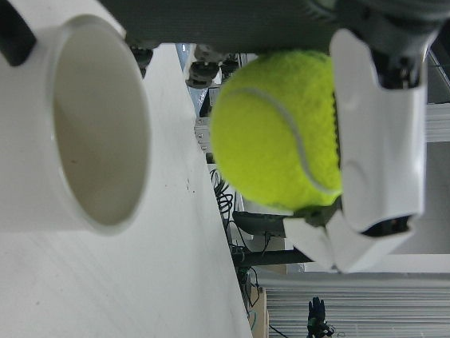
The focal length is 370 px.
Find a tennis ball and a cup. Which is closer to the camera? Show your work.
Tennis ball: pixel (277, 130), depth ≈ 10.5 cm
Cup: pixel (78, 127), depth ≈ 20.0 cm
Compare the depths: 10.5 < 20.0
Closer to the camera: tennis ball
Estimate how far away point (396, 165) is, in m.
0.078
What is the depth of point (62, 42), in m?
0.136
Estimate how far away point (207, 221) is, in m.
0.731
